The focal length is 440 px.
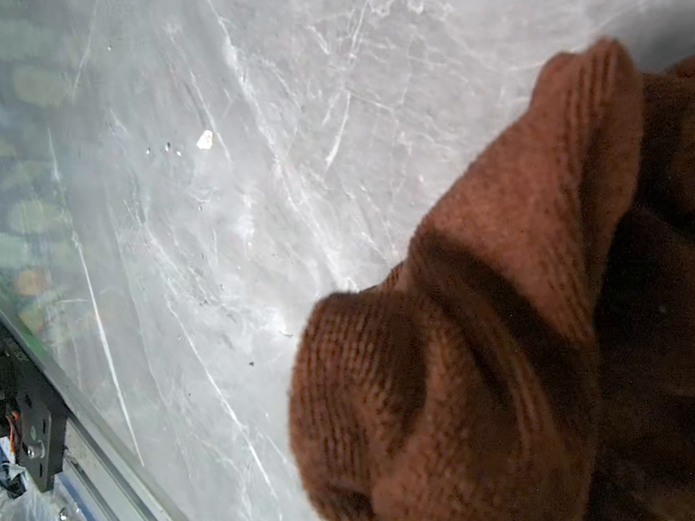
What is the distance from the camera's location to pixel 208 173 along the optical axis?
23.1 cm

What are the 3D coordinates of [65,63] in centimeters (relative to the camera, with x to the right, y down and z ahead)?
(-19.4, -12.9, 34.8)

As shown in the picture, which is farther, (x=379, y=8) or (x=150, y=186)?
(x=150, y=186)

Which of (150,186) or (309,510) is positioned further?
(150,186)

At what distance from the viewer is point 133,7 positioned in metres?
0.277

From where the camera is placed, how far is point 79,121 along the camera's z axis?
0.337 meters

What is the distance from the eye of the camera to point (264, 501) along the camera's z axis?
210 mm

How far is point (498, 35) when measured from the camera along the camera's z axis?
0.125 m

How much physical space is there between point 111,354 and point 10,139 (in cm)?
24.3

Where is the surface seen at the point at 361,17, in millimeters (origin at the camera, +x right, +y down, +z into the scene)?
(6, -82, 161)

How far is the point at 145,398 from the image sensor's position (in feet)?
0.941

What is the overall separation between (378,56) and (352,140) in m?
0.029

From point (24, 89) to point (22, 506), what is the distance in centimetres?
33.9

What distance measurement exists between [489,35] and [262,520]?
0.213m

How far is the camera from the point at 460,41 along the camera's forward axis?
0.133 metres

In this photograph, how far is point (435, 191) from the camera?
0.141 m

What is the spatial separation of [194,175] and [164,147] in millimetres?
33

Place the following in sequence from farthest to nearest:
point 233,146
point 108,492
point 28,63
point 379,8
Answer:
point 28,63, point 108,492, point 233,146, point 379,8

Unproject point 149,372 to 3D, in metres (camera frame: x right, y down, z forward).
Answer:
(-0.114, 0.063, 0.281)

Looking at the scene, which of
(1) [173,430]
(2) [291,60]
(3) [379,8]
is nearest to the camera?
(3) [379,8]

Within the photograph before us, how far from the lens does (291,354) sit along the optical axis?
193 mm

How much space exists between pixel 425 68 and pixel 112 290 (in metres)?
0.256

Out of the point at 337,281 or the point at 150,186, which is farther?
the point at 150,186
